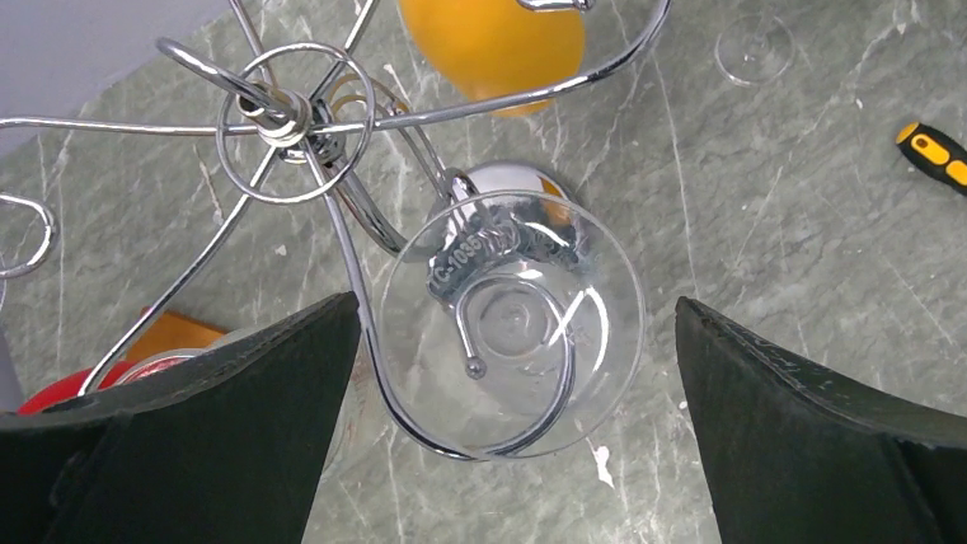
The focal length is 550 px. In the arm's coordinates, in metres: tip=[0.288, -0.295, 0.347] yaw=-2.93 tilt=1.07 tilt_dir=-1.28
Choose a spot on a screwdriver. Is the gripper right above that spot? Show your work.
Screwdriver: at (937, 155)
Spot straight below the gripper: (514, 306)
Error right in the image ≈ 0.274 m
Error up in the image ≈ 0.134 m
Image right, in the arm's axes = (cos(yaw), sin(yaw)) = (cos(-2.93), sin(-2.93)) = (-0.978, -0.210)
Image up, in the arm's axes = (-sin(yaw), cos(yaw)) = (0.210, -0.978)
Move = error right × image right + error up × image up = 0.274 × (-0.978, -0.210) + 0.134 × (0.210, -0.978) = (-0.240, -0.189) m
New position = tip + move = (0.288, -0.295) + (-0.240, -0.189) = (0.048, -0.484) m
Distance to move = √((-0.240)² + (-0.189)²) = 0.305 m
Lined up (within 0.02 m)? 0.305 ≥ 0.02, so no
